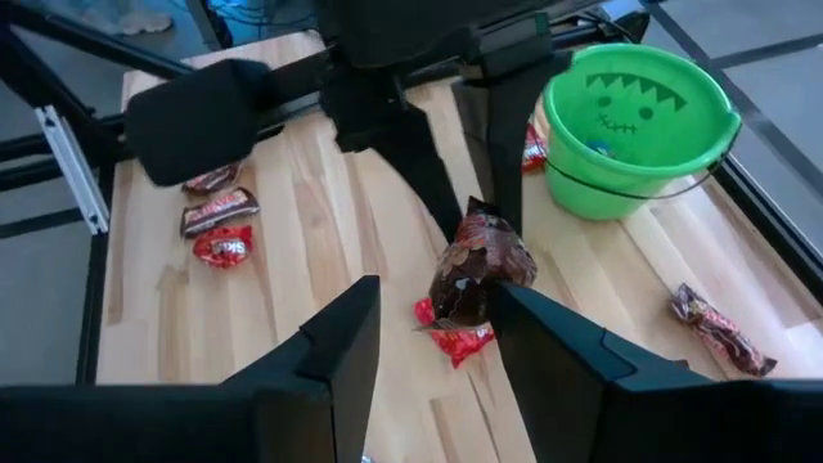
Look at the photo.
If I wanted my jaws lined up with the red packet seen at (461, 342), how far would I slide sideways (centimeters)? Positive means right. 3.9
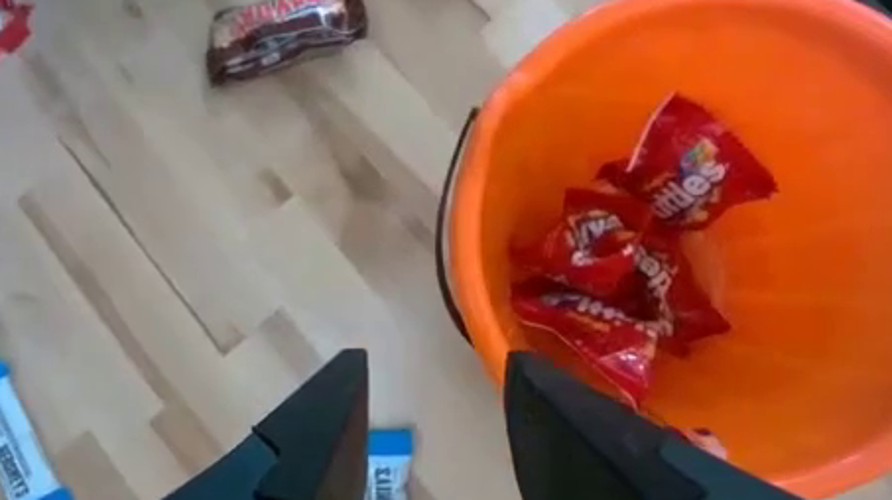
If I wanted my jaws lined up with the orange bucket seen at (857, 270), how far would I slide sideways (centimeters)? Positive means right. 16.3
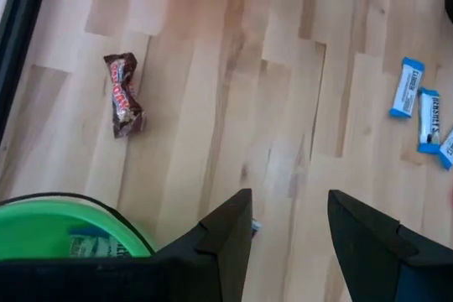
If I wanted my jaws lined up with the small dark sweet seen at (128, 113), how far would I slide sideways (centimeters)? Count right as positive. -16.7
